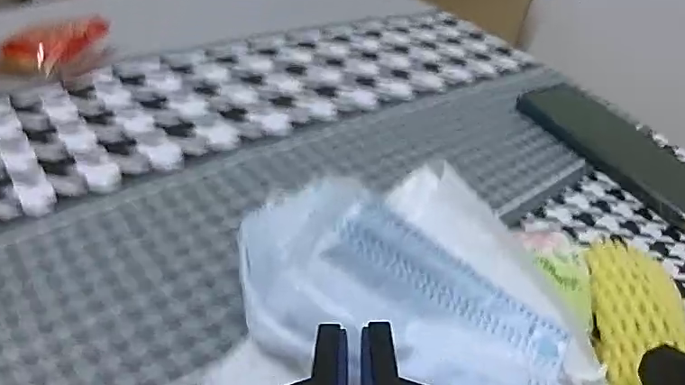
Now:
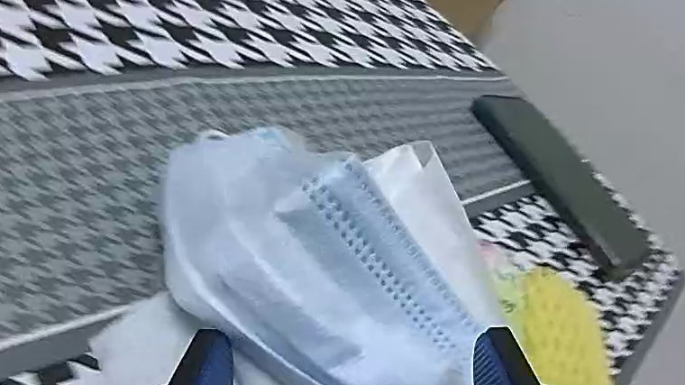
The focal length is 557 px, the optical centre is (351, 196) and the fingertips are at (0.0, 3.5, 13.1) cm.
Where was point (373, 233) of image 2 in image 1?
[402, 250]
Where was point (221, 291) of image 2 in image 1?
[291, 327]
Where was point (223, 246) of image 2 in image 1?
[284, 291]
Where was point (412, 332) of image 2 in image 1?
[461, 324]
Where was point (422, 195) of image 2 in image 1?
[442, 206]
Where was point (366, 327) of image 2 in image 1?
[416, 329]
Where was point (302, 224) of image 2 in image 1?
[340, 257]
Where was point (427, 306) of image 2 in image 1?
[470, 299]
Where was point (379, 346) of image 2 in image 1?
[431, 342]
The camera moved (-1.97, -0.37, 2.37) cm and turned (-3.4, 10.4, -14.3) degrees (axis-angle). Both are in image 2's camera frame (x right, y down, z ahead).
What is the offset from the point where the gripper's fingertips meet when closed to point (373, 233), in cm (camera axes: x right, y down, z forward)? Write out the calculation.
In image 1: (402, 250)
Lens distortion: small
With the camera's turn undone = (402, 250) rotated by (3.4, -10.4, 14.3) degrees = (291, 215)
Disparity in x = 291 - 373 = -82 px
Pixels from centre = 291 - 351 = -60 px
Depth = (focal length * move right - pixels from centre * move ahead) / disparity = (557 * (-1.97) - (-60) * 2.37) / (-82) = (-1097.29 - (-142.2)) / (-82) = -955.09 / (-82) = 11.6 cm
Right of the camera = (x - centre x) * depth / focal length = (373 - 351) * 11.6 / 557 = 0.5 cm
Down from the camera = (y - centre y) * depth / focal length = (233 - 196) * 11.6 / 557 = 0.8 cm
Offset = (right, down, depth) - fingertips = (0.5, 0.8, 11.6) - (0.0, 3.5, 13.1) = (0.5, -2.7, -1.5) cm
Between the fingers? no
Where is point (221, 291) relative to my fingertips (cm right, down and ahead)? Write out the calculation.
In image 1: (291, 327)
Lens distortion: small
With the camera's turn undone = (291, 327) rotated by (3.4, -10.4, 14.3) degrees = (160, 265)
Disparity in x = 160 - 221 = -61 px
Pixels from centre = 160 - 351 = -191 px
Depth = (focal length * move right - pixels from centre * move ahead) / disparity = (557 * (-1.97) - (-191) * 2.37) / (-61) = (-1097.29 - (-452.67)) / (-61) = -644.62 / (-61) = 10.6 cm
Right of the camera = (x - centre x) * depth / focal length = (221 - 351) * 10.6 / 557 = -2.5 cm
Down from the camera = (y - centre y) * depth / focal length = (291 - 196) * 10.6 / 557 = 1.8 cm
Offset = (right, down, depth) - fingertips = (-2.5, 1.8, 10.6) - (0.0, 3.5, 13.1) = (-2.5, -1.7, -2.5) cm
Between the fingers? no
